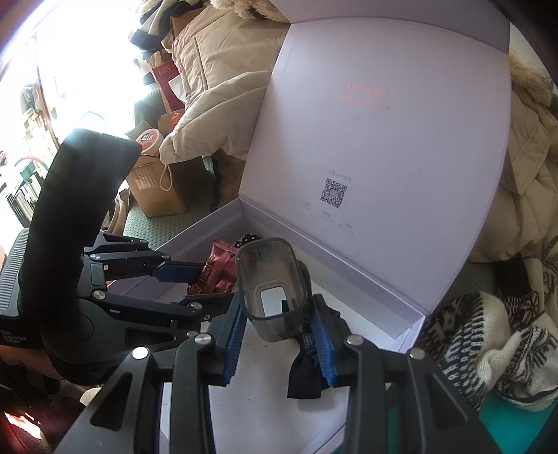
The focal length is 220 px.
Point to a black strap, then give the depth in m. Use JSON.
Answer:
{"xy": [305, 370], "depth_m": 0.148}

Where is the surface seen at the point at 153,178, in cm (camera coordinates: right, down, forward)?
(-18.1, -9.2, 26.8)

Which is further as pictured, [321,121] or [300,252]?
[300,252]

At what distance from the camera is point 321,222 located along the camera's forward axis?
0.578 ft

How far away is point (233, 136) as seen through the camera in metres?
0.207

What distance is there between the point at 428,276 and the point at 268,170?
0.562ft

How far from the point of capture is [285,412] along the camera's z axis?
13.3 cm

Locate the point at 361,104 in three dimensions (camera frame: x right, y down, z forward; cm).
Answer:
(6.4, -10.5, 13.0)

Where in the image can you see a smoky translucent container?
(272, 290)

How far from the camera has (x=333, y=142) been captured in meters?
0.153

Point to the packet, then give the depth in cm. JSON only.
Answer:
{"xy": [218, 269], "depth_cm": 17.4}

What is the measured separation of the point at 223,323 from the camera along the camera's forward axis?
8.8cm

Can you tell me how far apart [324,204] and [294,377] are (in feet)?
0.467

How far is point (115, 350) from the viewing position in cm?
6.3

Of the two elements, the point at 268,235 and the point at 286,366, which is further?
the point at 268,235

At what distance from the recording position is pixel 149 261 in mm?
147

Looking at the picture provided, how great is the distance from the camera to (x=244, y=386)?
0.499 ft

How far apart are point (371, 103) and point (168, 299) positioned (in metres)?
0.275

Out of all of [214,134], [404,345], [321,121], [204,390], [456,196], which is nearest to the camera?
[204,390]

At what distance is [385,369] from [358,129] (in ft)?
0.503
